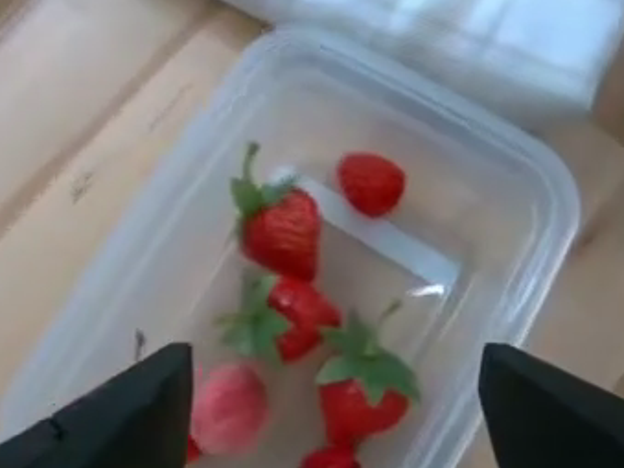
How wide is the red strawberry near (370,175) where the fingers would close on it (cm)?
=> 3 centimeters, roughly.
